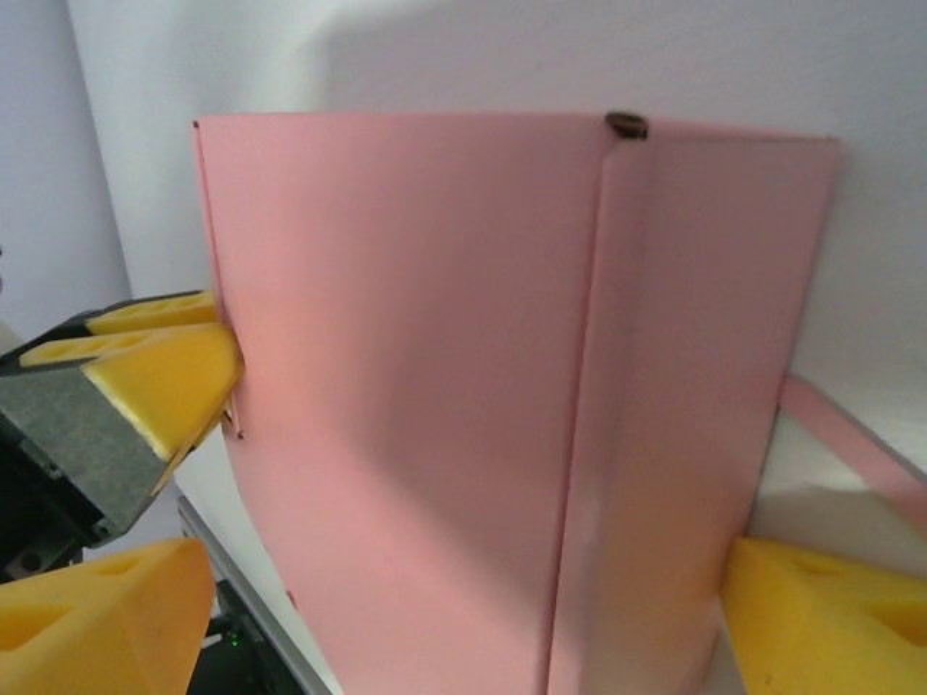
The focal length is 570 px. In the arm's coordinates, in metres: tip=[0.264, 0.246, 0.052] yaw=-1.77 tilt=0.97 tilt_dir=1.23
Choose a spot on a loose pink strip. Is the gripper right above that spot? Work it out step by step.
Loose pink strip: pixel (855, 442)
Spot straight below the gripper: (472, 561)
Error right in the picture ≈ 0.038 m
Error up in the picture ≈ 0.026 m
Picture right, in the arm's axes = (cos(yaw), sin(yaw)) = (cos(-1.77), sin(-1.77)) = (-0.198, -0.980)
Picture up, in the arm's axes = (-sin(yaw), cos(yaw)) = (0.980, -0.198)
Move = error right × picture right + error up × picture up = 0.038 × (-0.198, -0.980) + 0.026 × (0.980, -0.198) = (0.018, -0.042) m
New position = tip + move = (0.264, 0.246) + (0.018, -0.042) = (0.282, 0.204) m
Distance to move = √(0.018² + (-0.042)²) = 0.046 m
Lined up (within 0.02 m)? 0.046 ≥ 0.02, so no
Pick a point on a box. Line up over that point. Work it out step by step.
Box: pixel (406, 319)
Spot straight below the gripper: (472, 561)
Error right in the picture ≈ -0.011 m
Error up in the picture ≈ 0.040 m
Picture right, in the arm's axes = (cos(yaw), sin(yaw)) = (cos(-1.77), sin(-1.77)) = (-0.198, -0.980)
Picture up, in the arm's axes = (-sin(yaw), cos(yaw)) = (0.980, -0.198)
Move = error right × picture right + error up × picture up = -0.011 × (-0.198, -0.980) + 0.040 × (0.980, -0.198) = (0.041, 0.003) m
New position = tip + move = (0.264, 0.246) + (0.041, 0.003) = (0.305, 0.249) m
Distance to move = √(0.041² + 0.003²) = 0.041 m
Lined up to begin with (within 0.02 m)? 0.041 ≥ 0.02, so no
